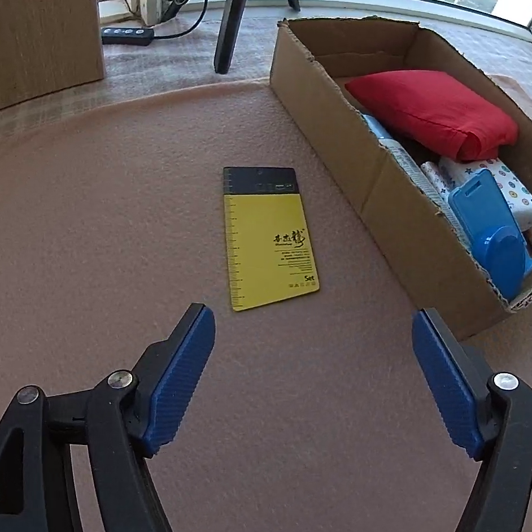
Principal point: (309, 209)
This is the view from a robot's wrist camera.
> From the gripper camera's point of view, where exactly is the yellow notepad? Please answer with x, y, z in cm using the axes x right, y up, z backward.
(-2.7, -1.7, -22.3)
